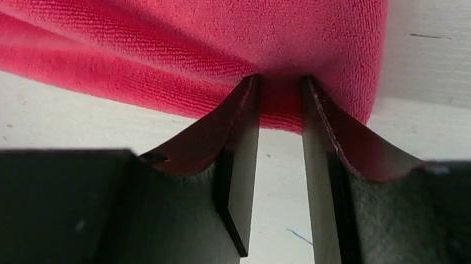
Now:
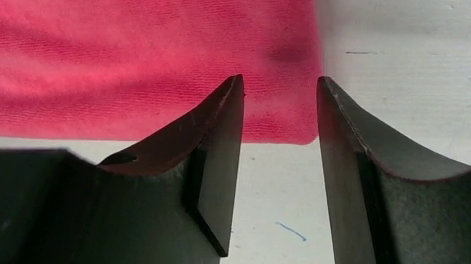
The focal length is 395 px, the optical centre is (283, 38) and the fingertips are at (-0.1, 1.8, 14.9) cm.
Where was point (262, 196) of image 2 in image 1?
[277, 198]
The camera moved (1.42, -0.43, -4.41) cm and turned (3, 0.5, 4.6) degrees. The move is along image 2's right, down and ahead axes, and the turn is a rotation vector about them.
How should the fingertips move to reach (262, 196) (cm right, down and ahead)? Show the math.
Same point in image 1: (277, 198)
Lens distortion: small
Without the rotation = (277, 198) rotated by (-3, -0.5, -4.6) degrees = (287, 223)
Parallax in y = 223 - 196 = 27 px
Pixels from centre = 223 - 38 = 185 px
Depth = (focal length · move down - pixels from centre · move ahead) / parallax = (395 · (-0.43) - 185 · (-4.41)) / 27 = (-169.85 - (-815.85)) / 27 = 646 / 27 = 23.9 cm
Right of the camera = (x - centre x) · depth / focal length = (262 - 283) · 23.9 / 395 = -1.3 cm
Down from the camera = (y - centre y) · depth / focal length = (196 - 38) · 23.9 / 395 = 9.6 cm
Offset = (right, down, depth) - fingertips = (-1.3, 9.6, 23.9) - (-0.1, 1.8, 14.9) = (-1.2, 7.8, 9.0) cm
Is that point where the fingertips would close? no
